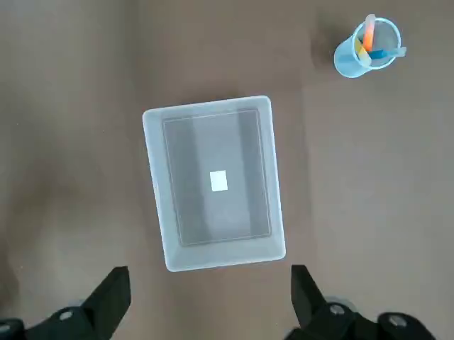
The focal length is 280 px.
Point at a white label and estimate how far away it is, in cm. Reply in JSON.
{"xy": [218, 177], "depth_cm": 62.6}
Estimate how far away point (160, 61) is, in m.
0.59
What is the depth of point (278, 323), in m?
0.67
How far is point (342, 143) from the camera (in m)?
0.61
